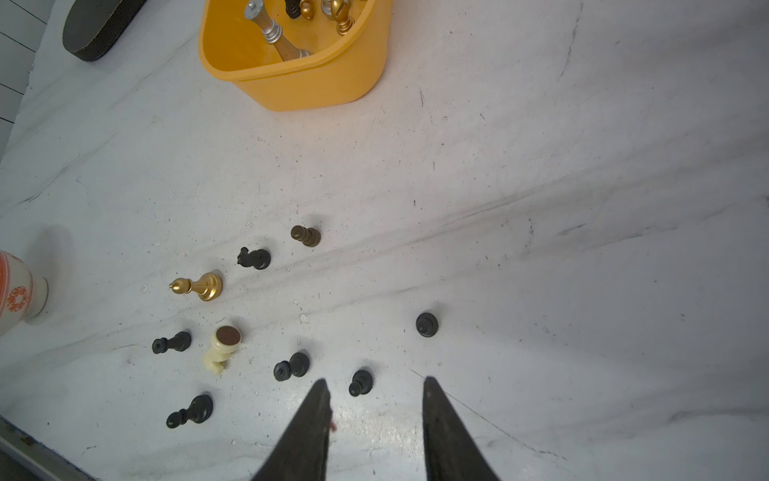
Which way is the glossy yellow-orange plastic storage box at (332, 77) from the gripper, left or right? Left
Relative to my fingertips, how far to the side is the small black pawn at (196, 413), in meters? Left 0.153 meters
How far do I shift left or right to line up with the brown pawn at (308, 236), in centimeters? Left 5.6 centimeters
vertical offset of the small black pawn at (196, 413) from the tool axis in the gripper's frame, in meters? Down 0.138 meters
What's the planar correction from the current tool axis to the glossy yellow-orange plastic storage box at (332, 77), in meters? Left 0.034 meters, up 0.100 meters
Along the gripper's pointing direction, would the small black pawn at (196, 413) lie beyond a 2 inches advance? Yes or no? Yes
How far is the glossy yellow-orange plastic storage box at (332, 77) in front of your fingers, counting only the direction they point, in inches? 7.0 inches
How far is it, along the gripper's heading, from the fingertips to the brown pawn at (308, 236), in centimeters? 13.8 centimeters
